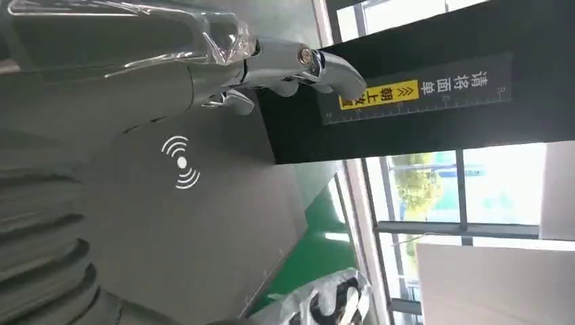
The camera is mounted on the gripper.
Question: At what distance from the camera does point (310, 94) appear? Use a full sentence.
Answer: The camera sees point (310, 94) at a depth of 355 millimeters.

